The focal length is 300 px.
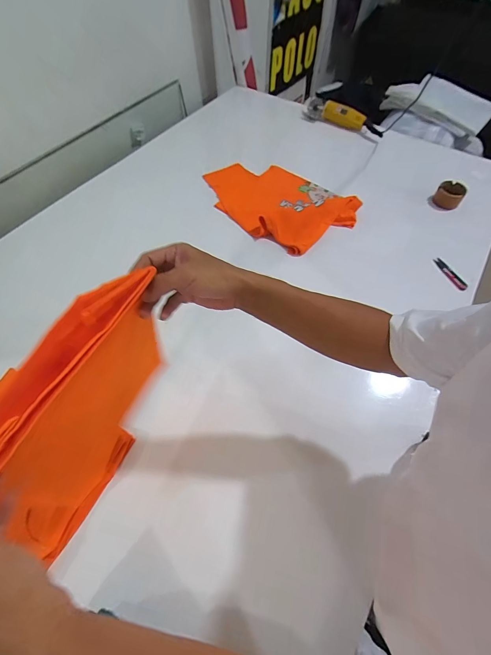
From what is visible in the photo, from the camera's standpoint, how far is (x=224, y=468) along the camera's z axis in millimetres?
610

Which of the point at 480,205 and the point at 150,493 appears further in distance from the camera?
the point at 480,205

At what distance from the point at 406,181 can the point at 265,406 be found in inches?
45.38

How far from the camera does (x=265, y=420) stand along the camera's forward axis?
25.33 inches

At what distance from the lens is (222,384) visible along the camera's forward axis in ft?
2.173

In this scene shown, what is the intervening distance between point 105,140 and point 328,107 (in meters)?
0.923

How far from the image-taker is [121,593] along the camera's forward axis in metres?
0.487

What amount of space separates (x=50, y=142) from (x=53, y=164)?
0.078m

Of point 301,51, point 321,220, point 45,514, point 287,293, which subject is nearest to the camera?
point 287,293

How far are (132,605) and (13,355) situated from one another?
580mm

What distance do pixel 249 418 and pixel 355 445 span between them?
8.75 inches

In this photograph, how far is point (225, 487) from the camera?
59.7 centimetres

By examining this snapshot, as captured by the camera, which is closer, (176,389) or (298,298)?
(298,298)

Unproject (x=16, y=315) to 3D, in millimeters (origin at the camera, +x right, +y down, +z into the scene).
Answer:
(-593, -32, 789)

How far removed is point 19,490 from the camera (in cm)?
51.4

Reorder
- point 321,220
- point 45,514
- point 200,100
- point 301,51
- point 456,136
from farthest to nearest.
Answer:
point 301,51 > point 200,100 > point 456,136 > point 321,220 > point 45,514

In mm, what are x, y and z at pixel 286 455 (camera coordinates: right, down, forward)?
(83, 260, 618)

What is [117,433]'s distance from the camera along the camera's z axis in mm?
611

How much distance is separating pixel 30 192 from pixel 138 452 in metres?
1.214

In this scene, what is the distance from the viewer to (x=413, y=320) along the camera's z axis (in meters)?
0.385

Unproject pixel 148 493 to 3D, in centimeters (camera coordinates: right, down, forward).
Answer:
(-18.3, 31.3, 57.6)

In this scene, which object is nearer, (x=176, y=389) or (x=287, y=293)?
(x=287, y=293)

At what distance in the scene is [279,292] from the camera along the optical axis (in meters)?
0.391
